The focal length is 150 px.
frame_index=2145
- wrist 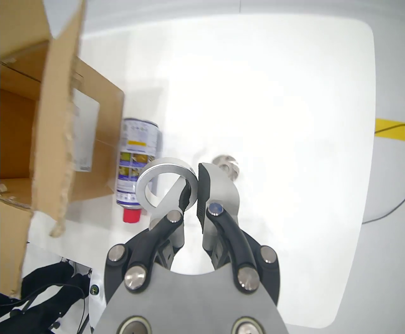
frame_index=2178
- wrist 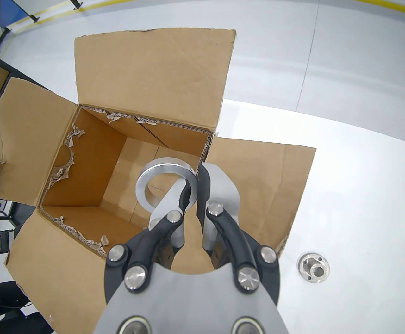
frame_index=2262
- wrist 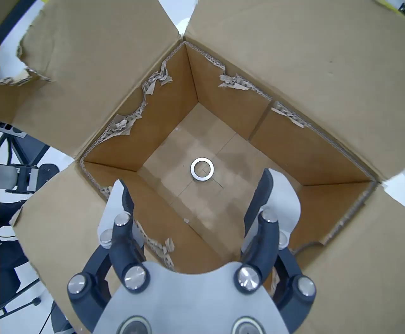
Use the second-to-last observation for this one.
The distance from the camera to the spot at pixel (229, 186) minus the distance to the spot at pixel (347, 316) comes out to -0.150 meters.
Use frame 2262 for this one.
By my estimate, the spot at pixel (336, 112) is 0.161 meters from the camera.
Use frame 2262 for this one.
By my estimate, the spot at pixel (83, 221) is 0.188 meters from the camera.
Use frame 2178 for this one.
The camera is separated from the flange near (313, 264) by 0.286 meters.
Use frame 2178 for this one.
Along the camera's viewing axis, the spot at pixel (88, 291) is 0.212 meters out.
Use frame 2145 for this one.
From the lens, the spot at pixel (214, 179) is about 0.099 meters away.
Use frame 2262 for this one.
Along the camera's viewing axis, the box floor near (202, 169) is 0.341 meters out.
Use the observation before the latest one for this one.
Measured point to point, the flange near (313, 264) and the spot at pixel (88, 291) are 0.392 meters apart.
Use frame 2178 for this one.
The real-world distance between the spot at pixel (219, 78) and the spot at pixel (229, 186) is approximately 0.171 meters.
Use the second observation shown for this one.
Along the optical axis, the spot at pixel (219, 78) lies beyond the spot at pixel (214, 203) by 0.119 meters.
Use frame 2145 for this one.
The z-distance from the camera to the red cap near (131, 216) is 0.292 meters.
